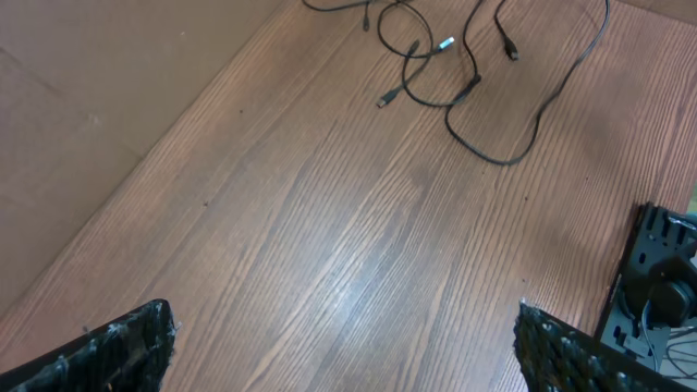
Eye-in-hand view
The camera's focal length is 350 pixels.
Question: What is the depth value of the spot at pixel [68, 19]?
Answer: around 43.2cm

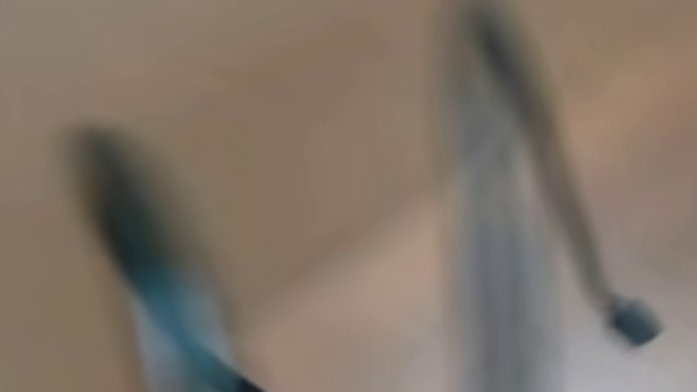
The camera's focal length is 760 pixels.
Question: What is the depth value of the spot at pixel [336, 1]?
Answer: around 49.5cm

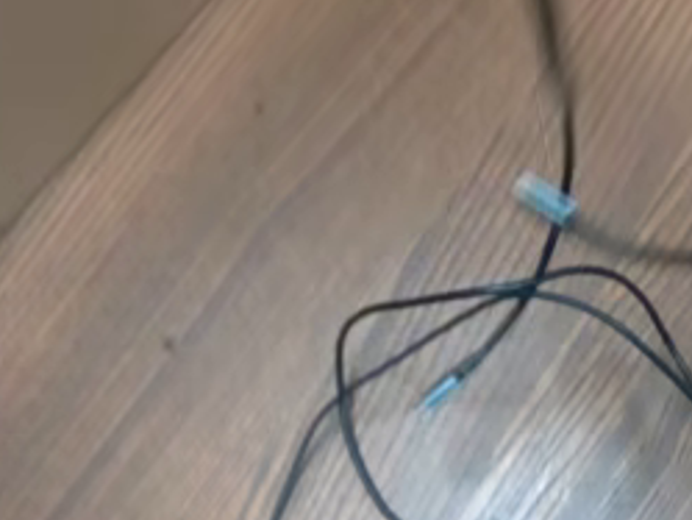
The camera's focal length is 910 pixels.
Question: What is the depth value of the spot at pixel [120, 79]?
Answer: around 71.0cm

